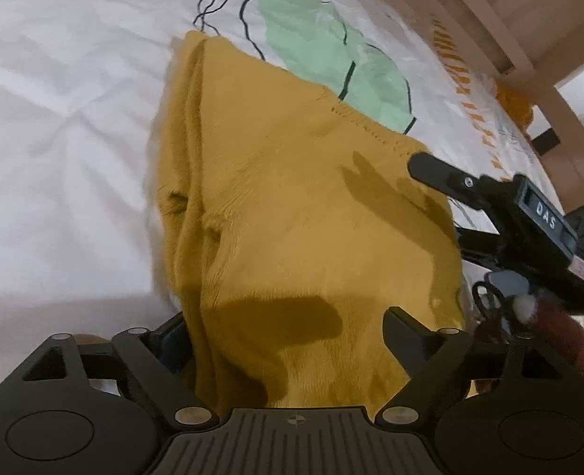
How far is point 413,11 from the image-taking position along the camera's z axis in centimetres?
76.4

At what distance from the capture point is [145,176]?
0.147 m

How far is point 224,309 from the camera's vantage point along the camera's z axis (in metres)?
0.129

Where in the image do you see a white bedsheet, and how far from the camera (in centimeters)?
(41, 106), 12.3 centimeters

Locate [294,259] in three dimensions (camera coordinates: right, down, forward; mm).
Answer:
(1, 10, 156)

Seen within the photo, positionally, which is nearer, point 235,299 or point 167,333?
point 167,333

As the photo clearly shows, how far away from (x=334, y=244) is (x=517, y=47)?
4.292 ft

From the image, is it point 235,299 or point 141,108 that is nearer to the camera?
point 235,299

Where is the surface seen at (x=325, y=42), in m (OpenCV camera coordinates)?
(0.036, -0.211, 0.336)

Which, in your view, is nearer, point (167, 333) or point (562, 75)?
point (167, 333)

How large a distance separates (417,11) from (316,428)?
1.038 meters

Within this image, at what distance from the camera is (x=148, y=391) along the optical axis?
0.222 ft

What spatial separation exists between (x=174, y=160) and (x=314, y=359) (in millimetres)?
107

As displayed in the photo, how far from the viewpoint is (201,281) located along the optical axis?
130mm

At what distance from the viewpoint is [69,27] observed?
0.149m

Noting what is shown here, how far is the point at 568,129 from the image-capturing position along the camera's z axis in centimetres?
87.6

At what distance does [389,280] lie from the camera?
0.175m

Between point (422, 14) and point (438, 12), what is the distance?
5.97 inches

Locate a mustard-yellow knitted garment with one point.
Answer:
(290,200)
